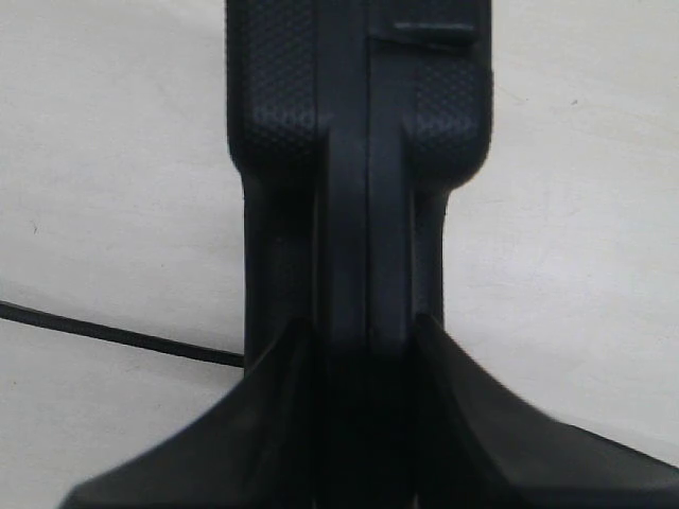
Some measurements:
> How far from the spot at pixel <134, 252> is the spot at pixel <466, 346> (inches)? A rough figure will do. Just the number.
8
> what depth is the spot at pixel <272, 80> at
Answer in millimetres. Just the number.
111
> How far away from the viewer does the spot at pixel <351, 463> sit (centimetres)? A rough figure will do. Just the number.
11
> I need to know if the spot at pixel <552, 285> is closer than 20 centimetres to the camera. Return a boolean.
false
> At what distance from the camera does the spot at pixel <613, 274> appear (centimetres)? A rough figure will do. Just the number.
34
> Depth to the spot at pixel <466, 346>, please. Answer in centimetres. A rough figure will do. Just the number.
33
